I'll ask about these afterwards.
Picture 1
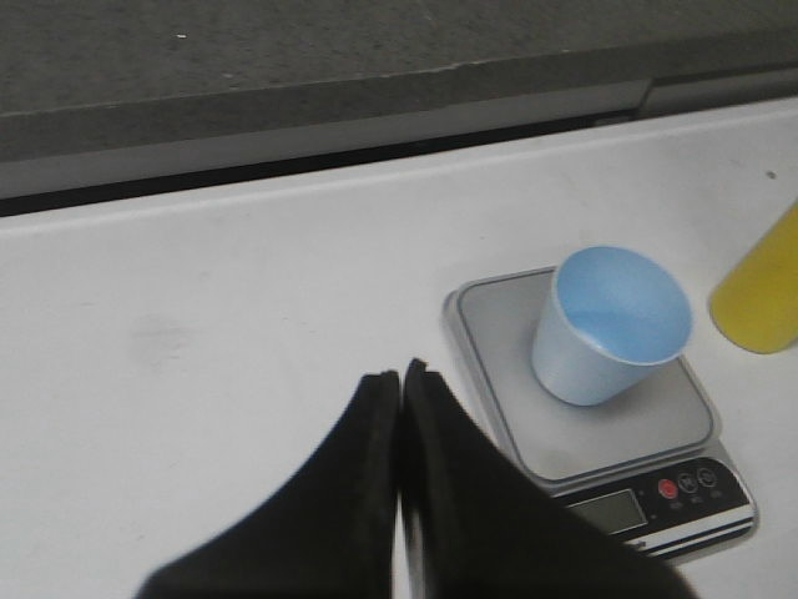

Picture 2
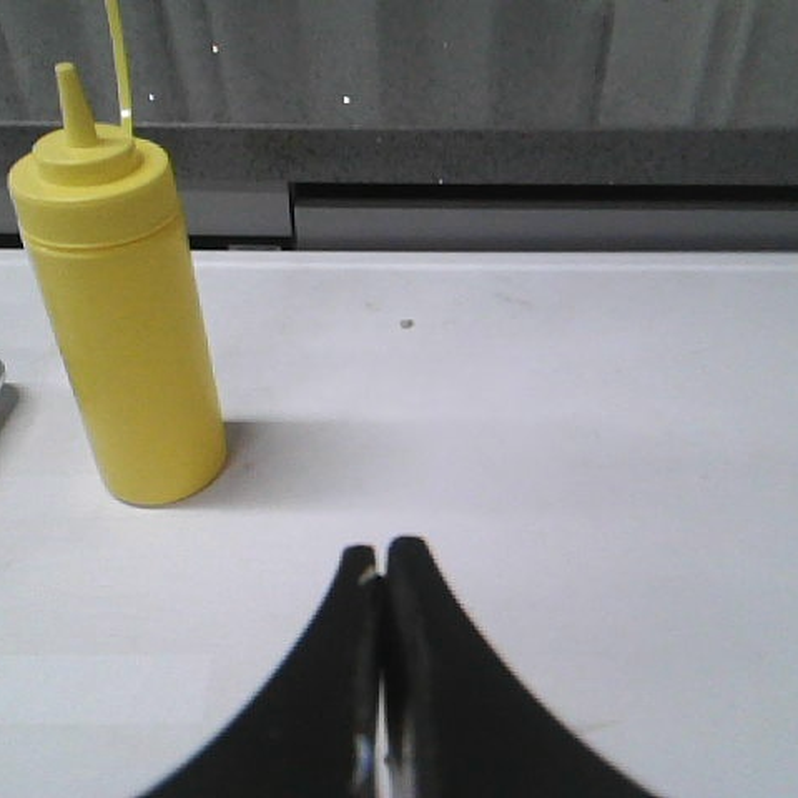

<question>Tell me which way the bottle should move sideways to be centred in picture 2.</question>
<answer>right</answer>
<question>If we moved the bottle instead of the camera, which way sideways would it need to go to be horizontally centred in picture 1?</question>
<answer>left</answer>
